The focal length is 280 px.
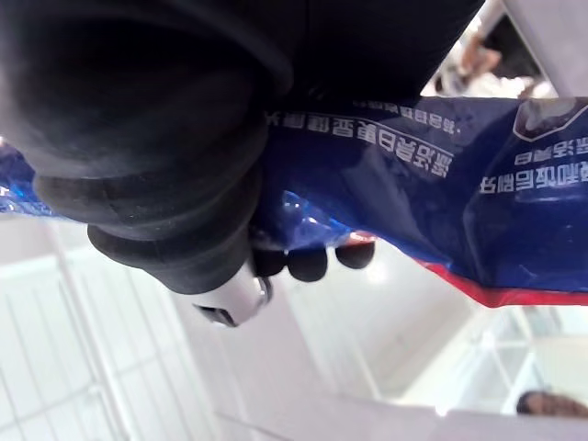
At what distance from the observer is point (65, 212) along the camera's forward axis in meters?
0.068

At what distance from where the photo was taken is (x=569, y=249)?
73 millimetres

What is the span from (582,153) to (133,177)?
0.116 meters

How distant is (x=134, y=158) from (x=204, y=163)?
0.045 feet

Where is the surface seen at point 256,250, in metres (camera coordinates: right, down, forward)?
(-0.012, 0.008, 0.114)

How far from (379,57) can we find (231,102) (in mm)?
45

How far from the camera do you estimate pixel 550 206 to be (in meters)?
0.076

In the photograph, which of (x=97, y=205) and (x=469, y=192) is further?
(x=469, y=192)

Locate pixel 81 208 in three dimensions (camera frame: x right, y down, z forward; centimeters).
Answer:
(-4.8, -0.5, 6.5)

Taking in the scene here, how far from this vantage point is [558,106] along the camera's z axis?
83mm

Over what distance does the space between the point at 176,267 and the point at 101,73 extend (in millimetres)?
50

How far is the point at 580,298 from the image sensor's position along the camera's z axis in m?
0.072

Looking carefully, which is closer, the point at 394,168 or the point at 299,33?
the point at 299,33

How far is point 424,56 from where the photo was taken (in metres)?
0.076

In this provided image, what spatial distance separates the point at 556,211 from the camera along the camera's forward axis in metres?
0.075

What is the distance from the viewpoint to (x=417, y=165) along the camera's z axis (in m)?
0.083

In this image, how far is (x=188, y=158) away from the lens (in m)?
0.061

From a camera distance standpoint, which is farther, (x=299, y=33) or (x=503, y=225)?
(x=503, y=225)

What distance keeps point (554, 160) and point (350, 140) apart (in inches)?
2.24

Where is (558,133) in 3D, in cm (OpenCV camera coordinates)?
(7.8, -2.8, 7.8)

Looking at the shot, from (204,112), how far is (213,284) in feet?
0.184
